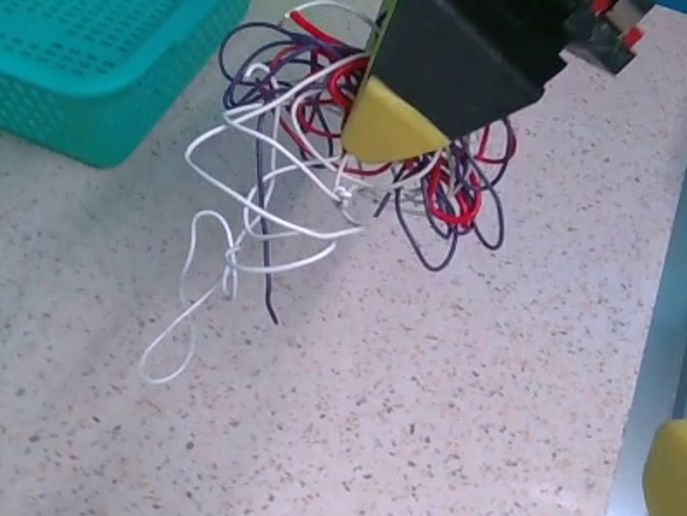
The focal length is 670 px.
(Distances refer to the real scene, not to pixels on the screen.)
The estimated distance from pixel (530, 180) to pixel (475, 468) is 8.0 in.
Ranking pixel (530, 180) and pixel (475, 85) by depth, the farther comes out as pixel (530, 180).
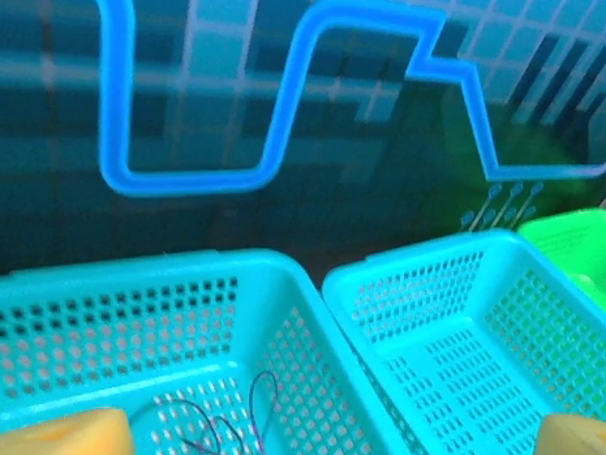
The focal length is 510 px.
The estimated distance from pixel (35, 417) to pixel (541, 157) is 21.2 in.
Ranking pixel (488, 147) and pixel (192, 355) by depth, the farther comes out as pixel (488, 147).
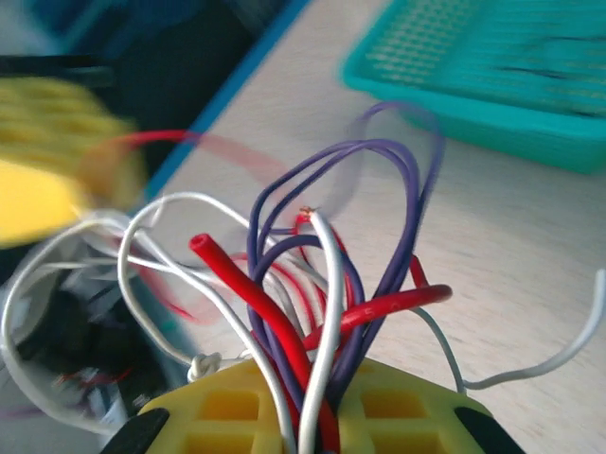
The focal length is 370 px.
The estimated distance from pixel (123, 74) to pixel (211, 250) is 27.9 in.
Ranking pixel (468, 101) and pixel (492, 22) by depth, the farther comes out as pixel (492, 22).
